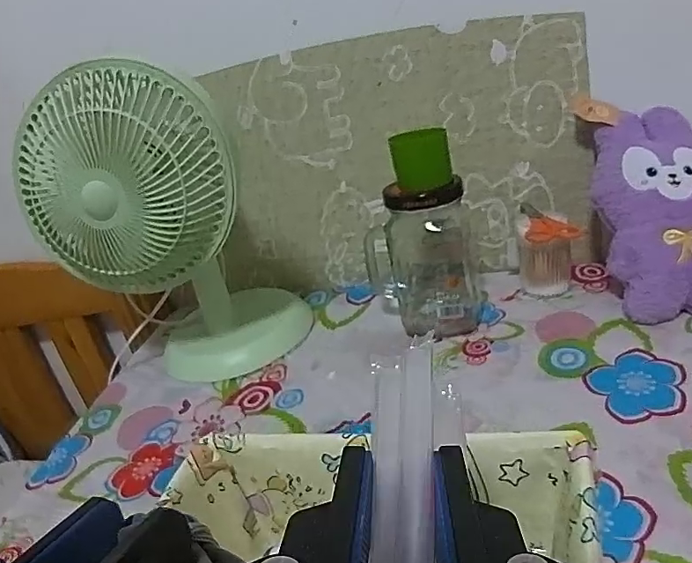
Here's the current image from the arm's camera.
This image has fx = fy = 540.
**Check whether the distance from the camera to pixel (350, 27) is below 100 centimeters. Format: JSON**
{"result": true}

**Check whether the distance from the camera to pixel (106, 438) is below 20 centimeters. Format: JSON**
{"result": false}

**Check whether the distance from the camera to pixel (440, 173) is below 100 centimeters. Format: JSON**
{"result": true}

**Check whether the distance from the camera to pixel (45, 67) is below 30 centimeters. Format: JSON**
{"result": false}

**Check whether the distance from the camera to pixel (187, 242) is below 20 centimeters. Format: JSON**
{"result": false}

**Check whether the distance from the camera to pixel (136, 508) is below 60 centimeters. Format: JSON**
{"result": true}

**What's the camera depth reading for pixel (438, 48), in cm? Format: JSON**
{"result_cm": 52.1}

